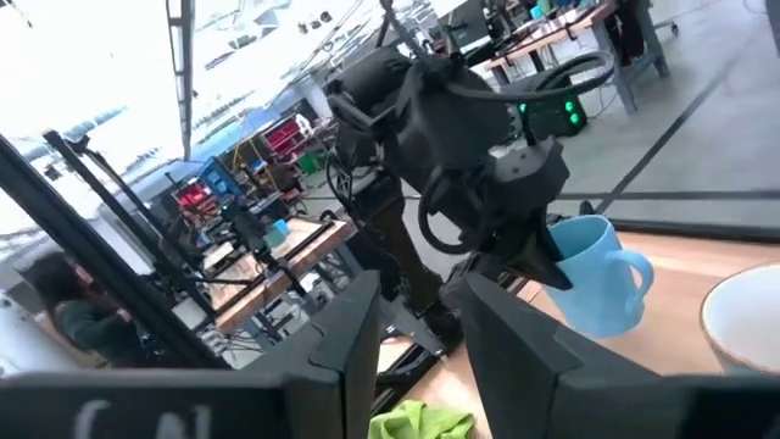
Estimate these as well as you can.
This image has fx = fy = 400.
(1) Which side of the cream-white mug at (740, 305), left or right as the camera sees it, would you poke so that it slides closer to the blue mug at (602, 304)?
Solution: right
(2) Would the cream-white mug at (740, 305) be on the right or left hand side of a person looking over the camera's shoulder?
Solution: right
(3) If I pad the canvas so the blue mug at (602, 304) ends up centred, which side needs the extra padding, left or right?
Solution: right
